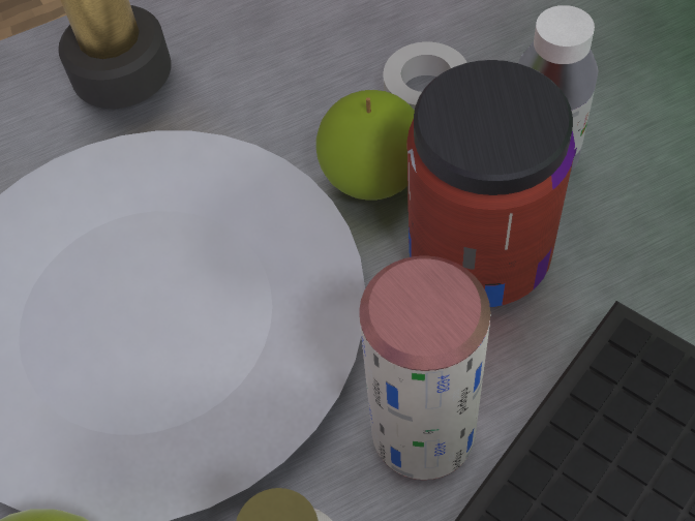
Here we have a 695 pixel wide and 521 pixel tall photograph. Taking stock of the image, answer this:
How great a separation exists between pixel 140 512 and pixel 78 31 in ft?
0.99

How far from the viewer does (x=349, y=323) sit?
52.1 cm

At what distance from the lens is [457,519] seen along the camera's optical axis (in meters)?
0.46

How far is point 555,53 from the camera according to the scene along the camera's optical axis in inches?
19.76

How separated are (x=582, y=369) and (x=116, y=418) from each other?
24.6 cm

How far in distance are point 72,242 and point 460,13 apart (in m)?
0.30

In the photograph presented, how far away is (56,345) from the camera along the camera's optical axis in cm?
53.7

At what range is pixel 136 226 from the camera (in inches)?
22.73

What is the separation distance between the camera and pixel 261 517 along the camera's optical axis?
34.2 centimetres

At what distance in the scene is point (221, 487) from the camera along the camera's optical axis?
47.5cm

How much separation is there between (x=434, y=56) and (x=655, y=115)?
0.468ft

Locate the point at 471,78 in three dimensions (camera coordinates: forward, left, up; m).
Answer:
(0.470, -0.060, 0.089)

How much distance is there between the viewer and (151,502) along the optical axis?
47.4 cm

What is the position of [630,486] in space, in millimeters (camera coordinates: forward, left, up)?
(461, -135, -108)

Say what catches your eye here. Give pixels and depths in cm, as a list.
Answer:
- can (424,363): 37.6 cm
- plate (140,328): 54.0 cm
- jar (490,173): 43.9 cm
